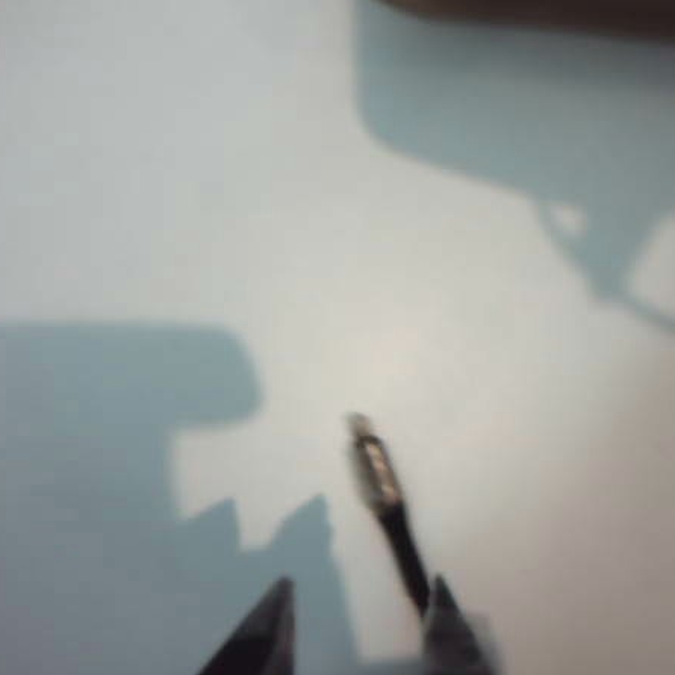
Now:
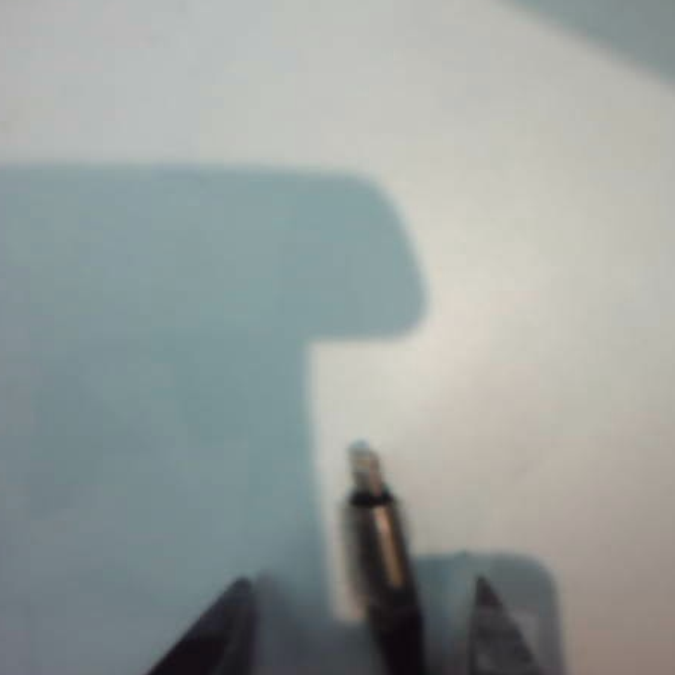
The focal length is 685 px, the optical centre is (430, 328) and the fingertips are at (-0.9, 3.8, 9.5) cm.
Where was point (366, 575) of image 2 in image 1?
[368, 483]
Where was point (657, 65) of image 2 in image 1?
[485, 174]
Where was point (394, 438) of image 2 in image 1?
[370, 407]
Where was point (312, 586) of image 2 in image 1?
[338, 500]
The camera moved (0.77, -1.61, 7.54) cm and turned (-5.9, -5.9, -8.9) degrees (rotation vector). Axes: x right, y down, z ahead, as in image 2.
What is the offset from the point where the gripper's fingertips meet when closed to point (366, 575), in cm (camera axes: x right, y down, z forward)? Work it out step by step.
In image 1: (368, 483)
Lens distortion: small
Without the rotation = (368, 483) rotated by (5.9, 5.9, 8.9) degrees = (422, 404)
Parallax in y = 404 - 575 = -171 px
Pixels from centre = 404 - 328 = 76 px
Depth = (focal length * move down - pixels from centre * move ahead) / parallax = (685 * (-1.61) - 76 * 7.54) / (-171) = (-1102.85 - 573.04) / (-171) = -1675.89 / (-171) = 9.8 cm
Right of the camera = (x - centre x) * depth / focal length = (366 - 430) * 9.8 / 685 = -0.9 cm
Down from the camera = (y - centre y) * depth / focal length = (575 - 328) * 9.8 / 685 = 3.5 cm
From the fingertips = (right, down, depth) - fingertips = (-0.9, 3.5, 9.8) - (-0.9, 3.8, 9.5) = (0.0, -0.3, 0.3) cm
Would closing now pinch that exact spot? yes
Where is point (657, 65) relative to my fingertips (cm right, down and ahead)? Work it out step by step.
In image 1: (485, 174)
Lens distortion: small
Without the rotation = (485, 174) rotated by (5.9, 5.9, 8.9) degrees = (589, 112)
Parallax in x = 589 - 657 = -68 px
Pixels from centre = 589 - 430 = 159 px
Depth = (focal length * move right - pixels from centre * move ahead) / parallax = (685 * 0.77 - 159 * 7.54) / (-68) = (527.45 - 1198.86) / (-68) = -671.41 / (-68) = 9.9 cm
Right of the camera = (x - centre x) * depth / focal length = (657 - 430) * 9.9 / 685 = 3.3 cm
Down from the camera = (y - centre y) * depth / focal length = (65 - 328) * 9.9 / 685 = -3.8 cm
From the fingertips = (right, down, depth) - fingertips = (3.3, -3.8, 9.9) - (-0.9, 3.8, 9.5) = (4.2, -7.6, 0.4) cm
Would closing now pinch that exact spot? no
